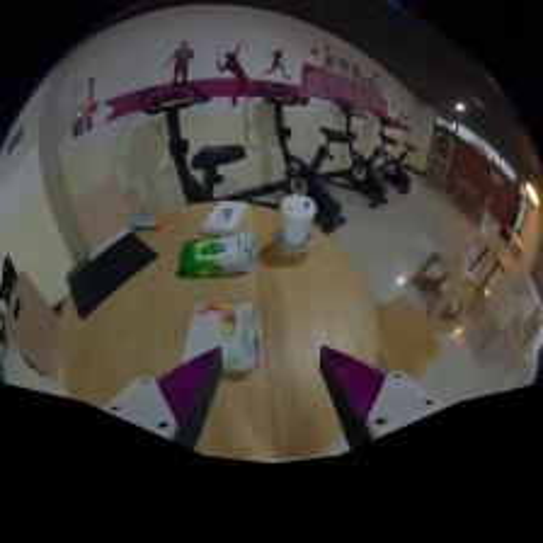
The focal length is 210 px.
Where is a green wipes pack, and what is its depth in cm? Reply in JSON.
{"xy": [216, 255], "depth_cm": 52.2}
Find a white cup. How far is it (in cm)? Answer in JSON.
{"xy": [296, 212], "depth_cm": 49.5}
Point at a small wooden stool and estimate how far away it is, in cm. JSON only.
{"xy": [444, 323], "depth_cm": 123.2}
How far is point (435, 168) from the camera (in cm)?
483.7
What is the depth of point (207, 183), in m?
1.171
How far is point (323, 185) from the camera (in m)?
1.881
